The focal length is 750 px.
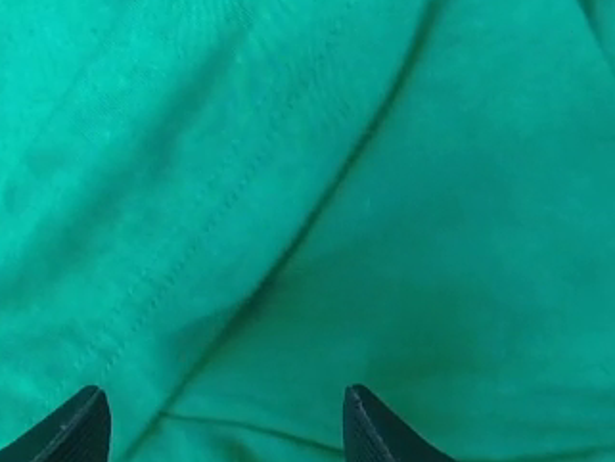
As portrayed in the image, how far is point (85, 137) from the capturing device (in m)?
0.162

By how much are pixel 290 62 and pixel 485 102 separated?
0.126 ft

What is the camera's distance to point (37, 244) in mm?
165

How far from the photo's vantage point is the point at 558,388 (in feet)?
0.510

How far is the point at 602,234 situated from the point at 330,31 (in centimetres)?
6.5

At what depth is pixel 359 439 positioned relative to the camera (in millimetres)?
129

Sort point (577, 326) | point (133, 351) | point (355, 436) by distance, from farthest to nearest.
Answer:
point (133, 351) → point (577, 326) → point (355, 436)

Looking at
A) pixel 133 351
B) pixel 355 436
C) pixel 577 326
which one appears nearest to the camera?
pixel 355 436

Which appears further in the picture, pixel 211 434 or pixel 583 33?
pixel 211 434

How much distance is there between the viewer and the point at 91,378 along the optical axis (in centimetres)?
17.4

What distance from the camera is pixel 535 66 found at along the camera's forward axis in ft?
0.472

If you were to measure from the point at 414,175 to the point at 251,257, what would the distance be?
3.8 cm

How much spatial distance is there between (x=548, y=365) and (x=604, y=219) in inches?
1.23

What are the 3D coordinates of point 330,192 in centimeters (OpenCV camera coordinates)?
(0.5, -0.8, 15.7)

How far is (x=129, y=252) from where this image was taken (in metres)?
0.168

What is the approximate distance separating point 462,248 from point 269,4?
6.1 centimetres

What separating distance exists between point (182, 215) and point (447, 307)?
60 millimetres

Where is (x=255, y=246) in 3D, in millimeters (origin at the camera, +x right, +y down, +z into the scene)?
(-11, 3, 162)

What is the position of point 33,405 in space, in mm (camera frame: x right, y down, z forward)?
(-66, 42, 174)

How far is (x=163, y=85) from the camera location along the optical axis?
0.158 metres

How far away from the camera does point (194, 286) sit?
0.167 m

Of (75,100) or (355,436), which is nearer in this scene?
(355,436)
